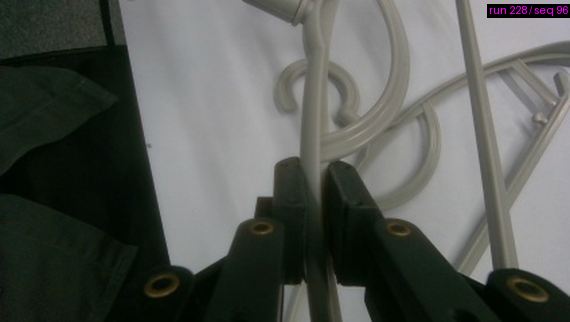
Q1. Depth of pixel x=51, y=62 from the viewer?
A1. About 13.1 in

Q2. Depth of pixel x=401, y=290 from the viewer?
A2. About 2.2 in

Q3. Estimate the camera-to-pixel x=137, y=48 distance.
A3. About 8.9 in

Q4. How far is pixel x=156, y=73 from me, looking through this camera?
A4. About 8.7 in

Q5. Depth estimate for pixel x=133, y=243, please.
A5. About 9.6 in

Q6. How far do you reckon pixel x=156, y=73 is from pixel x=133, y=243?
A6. About 5.5 in

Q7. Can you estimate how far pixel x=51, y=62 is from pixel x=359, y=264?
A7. About 16.1 in

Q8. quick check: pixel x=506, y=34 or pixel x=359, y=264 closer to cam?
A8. Pixel x=359, y=264

